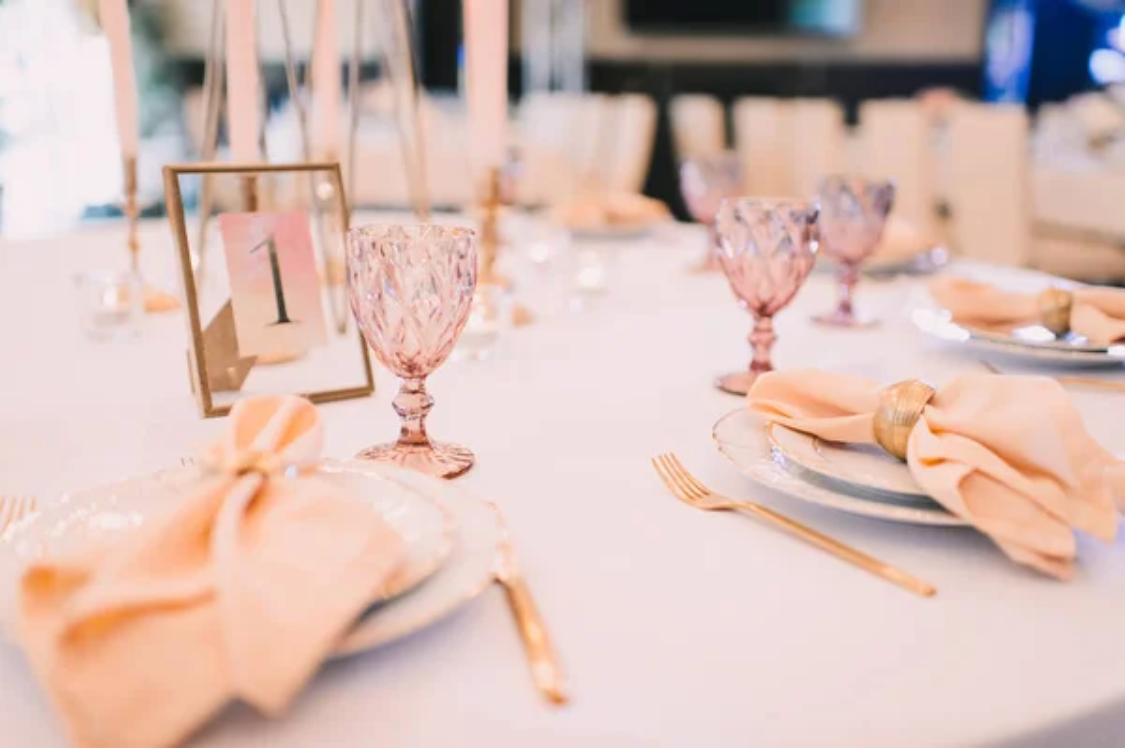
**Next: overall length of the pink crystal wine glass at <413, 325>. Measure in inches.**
Tip to tip, the pink crystal wine glass at <413, 325> measures about 6.3 in.

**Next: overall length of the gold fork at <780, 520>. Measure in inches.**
Tip to tip, the gold fork at <780, 520> measures about 7.8 in.

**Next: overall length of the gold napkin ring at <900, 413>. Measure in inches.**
Tip to tip, the gold napkin ring at <900, 413> measures about 1.9 in.

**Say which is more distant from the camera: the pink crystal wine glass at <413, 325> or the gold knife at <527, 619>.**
Between the pink crystal wine glass at <413, 325> and the gold knife at <527, 619>, the greater distance from the camera belongs to the pink crystal wine glass.

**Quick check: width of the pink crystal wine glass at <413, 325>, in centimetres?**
The estimated width of the pink crystal wine glass at <413, 325> is 7.0 cm.

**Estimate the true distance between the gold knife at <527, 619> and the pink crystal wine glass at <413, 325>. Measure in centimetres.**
In the real scene, the gold knife at <527, 619> and the pink crystal wine glass at <413, 325> are separated by 26.1 cm, point to point.

